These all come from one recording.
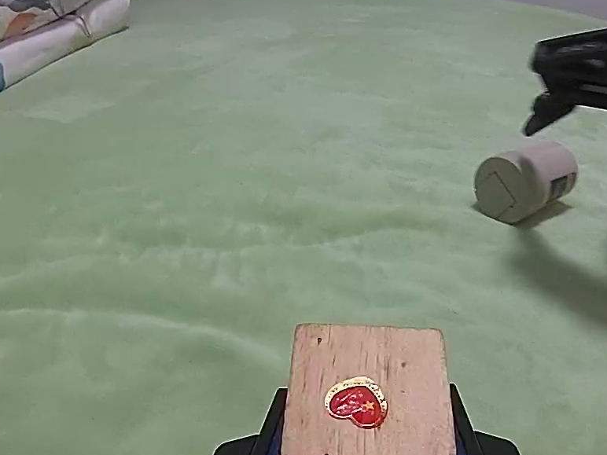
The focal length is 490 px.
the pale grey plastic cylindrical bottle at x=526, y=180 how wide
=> Approx. 4.7 centimeters.
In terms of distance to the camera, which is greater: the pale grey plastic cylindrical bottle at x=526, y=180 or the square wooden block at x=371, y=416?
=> The pale grey plastic cylindrical bottle.
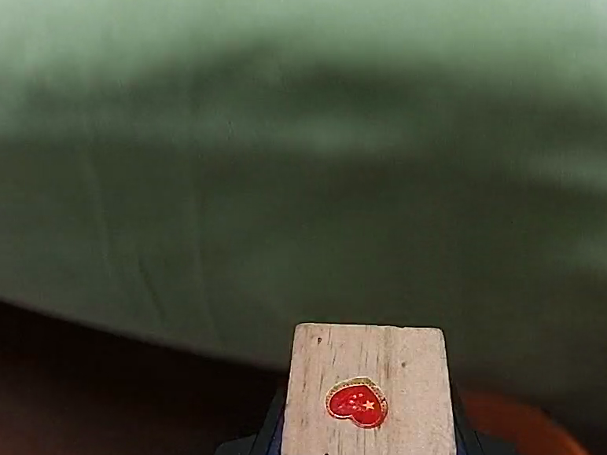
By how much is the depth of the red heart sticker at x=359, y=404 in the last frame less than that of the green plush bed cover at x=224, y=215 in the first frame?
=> 23.2 centimeters.
